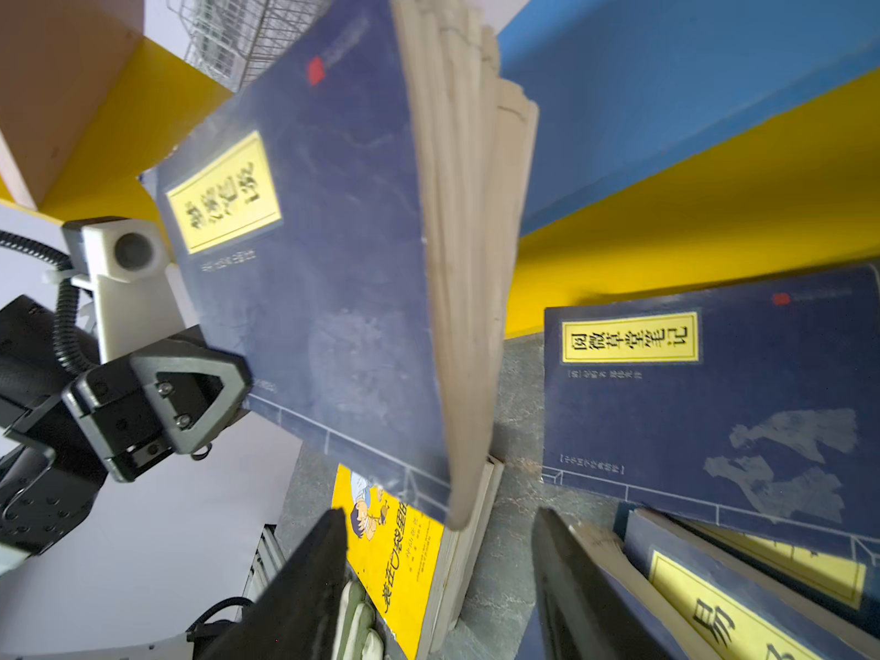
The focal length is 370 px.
Prompt: With pixel x increasing to the right, is the image centre's x minus the top navy book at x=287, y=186's x-coordinate negative or positive?
A) negative B) positive
Response: B

Prompt: Hit the top navy book from its right side, as seen in the image: would it move toward the picture's middle?
A) no B) yes
Response: A

